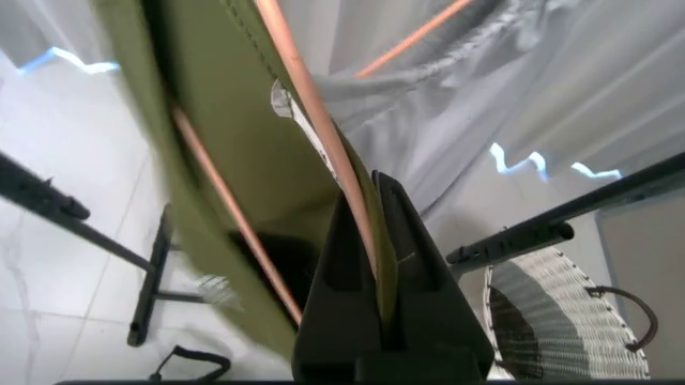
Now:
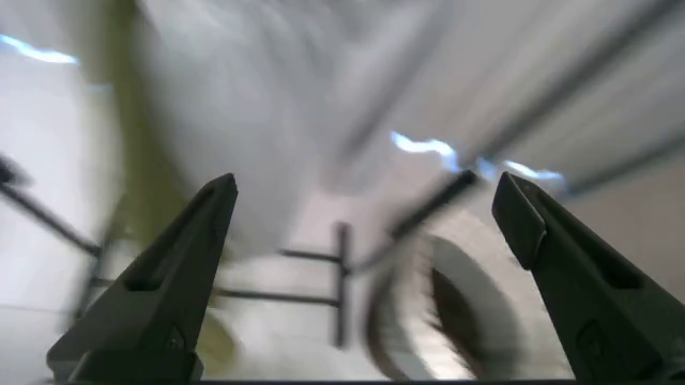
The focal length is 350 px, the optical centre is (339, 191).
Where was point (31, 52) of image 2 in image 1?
[77, 63]
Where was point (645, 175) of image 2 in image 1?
out of view
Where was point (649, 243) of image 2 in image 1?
out of view
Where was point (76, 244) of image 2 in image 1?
[129, 260]
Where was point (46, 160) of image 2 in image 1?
[97, 173]
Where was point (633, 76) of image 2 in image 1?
out of view
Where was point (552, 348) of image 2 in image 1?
out of view
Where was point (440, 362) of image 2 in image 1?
out of view
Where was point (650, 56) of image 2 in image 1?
out of view
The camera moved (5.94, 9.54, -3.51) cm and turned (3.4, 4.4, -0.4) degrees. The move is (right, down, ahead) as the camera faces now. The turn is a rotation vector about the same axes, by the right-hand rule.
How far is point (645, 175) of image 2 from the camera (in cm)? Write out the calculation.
Match in image 1: out of view, so can't triangulate
Depth ~ 117.1 cm
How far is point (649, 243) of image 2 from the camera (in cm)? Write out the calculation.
Match in image 1: out of view, so can't triangulate
Depth ~ 112.1 cm
